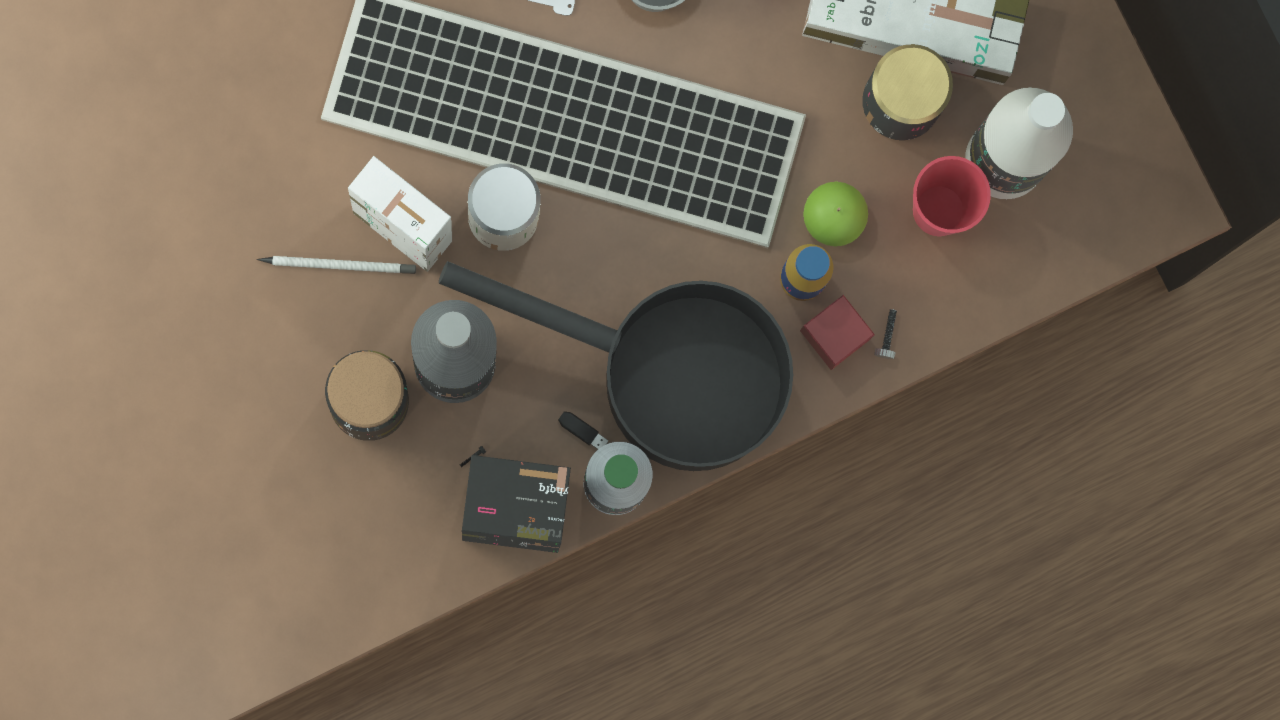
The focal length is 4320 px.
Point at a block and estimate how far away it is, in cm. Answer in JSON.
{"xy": [837, 332], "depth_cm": 398.5}
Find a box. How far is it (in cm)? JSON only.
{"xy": [400, 214], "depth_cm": 384.8}
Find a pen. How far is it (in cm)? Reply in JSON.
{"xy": [340, 264], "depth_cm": 401.2}
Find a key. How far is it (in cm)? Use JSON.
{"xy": [558, 5], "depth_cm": 404.8}
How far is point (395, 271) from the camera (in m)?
4.015
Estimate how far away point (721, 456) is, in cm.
401.3
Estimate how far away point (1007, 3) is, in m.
3.996
